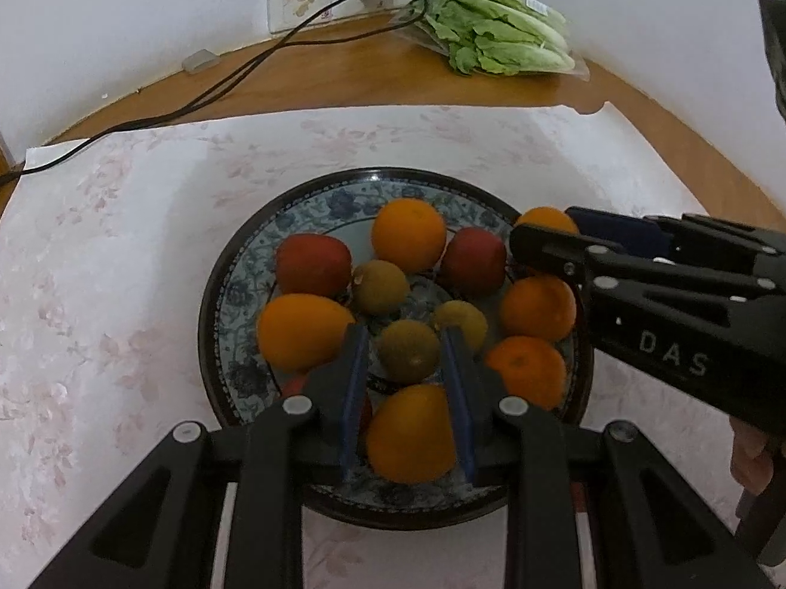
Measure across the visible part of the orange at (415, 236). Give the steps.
Physical span ≈ 3.4 cm
Endpoints: (376, 216), (443, 251)
Apparent span = √((443 − 376)² + (251 − 216)²) = 76 px
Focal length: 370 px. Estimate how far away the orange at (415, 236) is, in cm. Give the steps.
Depth = focal length × physical span ÷ apparent span = 370 × 3.4 ÷ 76 = 16.6 cm
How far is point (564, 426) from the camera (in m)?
0.07
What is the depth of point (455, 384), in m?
0.09
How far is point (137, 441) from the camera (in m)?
0.11
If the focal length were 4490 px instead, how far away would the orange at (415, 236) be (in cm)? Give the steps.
Depth = focal length × physical span ÷ apparent span = 4490 × 3.4 ÷ 76 = 200.9 cm
